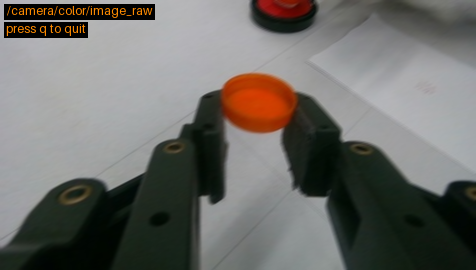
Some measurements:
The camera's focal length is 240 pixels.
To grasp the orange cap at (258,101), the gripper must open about 31 mm.
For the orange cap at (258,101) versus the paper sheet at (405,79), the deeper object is the paper sheet.
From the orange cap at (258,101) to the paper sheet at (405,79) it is 174 mm.
